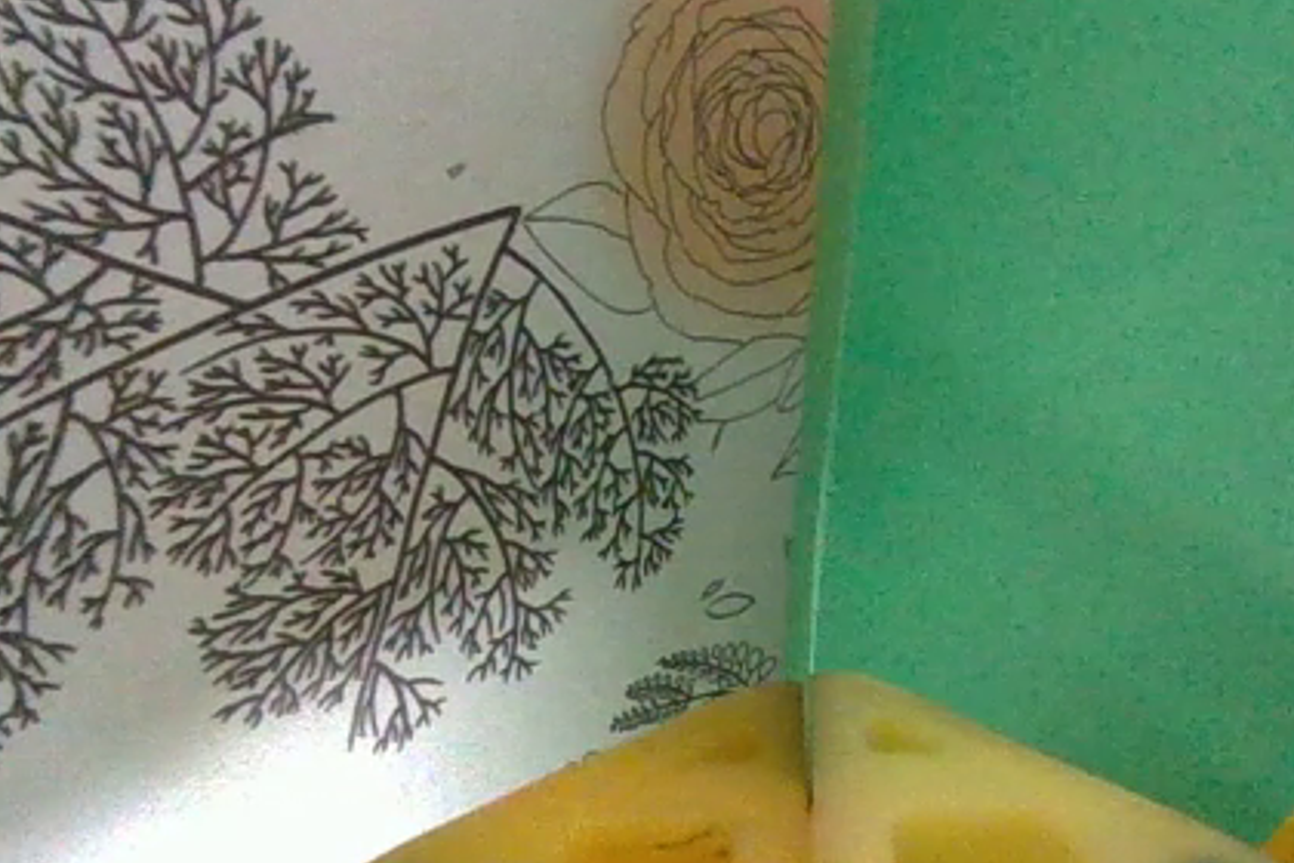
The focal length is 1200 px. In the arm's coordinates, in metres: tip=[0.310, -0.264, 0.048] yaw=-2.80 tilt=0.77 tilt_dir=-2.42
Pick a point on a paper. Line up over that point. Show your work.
Paper: pixel (1267, 251)
Going straight down, the gripper lands at: (598, 612)
Error right in the image: about 0.053 m
Error up in the image: about 0.033 m
Image right, in the arm's axes = (cos(yaw), sin(yaw)) = (cos(-2.80), sin(-2.80)) = (-0.942, -0.335)
Image up, in the arm's axes = (-sin(yaw), cos(yaw)) = (0.335, -0.942)
Move = error right * image right + error up * image up = 0.053 * (-0.942, -0.335) + 0.033 * (0.335, -0.942) = (-0.039, -0.049) m
New position = tip + move = (0.310, -0.264) + (-0.039, -0.049) = (0.271, -0.313) m
Length of the move = sqrt((-0.039)^2 + (-0.049)^2) = 0.063 m
Lined up before the move (within 0.02 m)? 0.063 >= 0.02, so no
